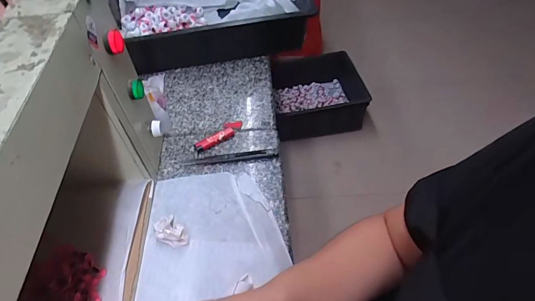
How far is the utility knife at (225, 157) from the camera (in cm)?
55.8
